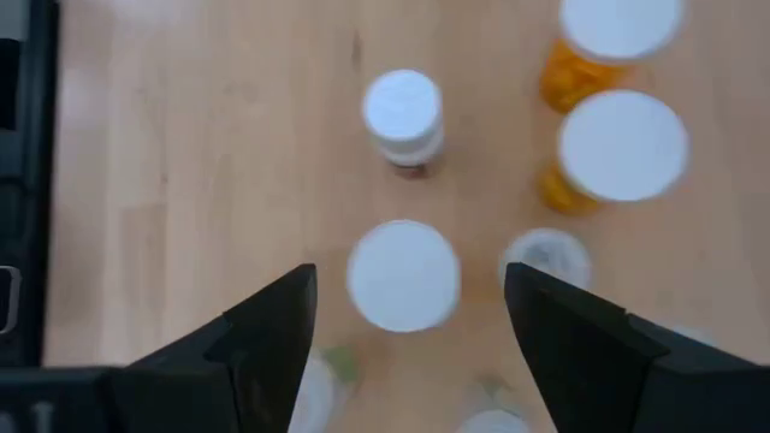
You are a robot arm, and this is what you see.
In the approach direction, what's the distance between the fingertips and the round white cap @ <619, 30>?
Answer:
About 7.1 centimetres.
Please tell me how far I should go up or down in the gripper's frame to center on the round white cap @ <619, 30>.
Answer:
7.1 centimetres up.
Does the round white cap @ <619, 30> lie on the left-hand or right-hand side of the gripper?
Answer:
Right.
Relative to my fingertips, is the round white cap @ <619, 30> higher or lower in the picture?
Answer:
Higher.
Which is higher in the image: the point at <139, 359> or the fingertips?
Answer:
The fingertips.
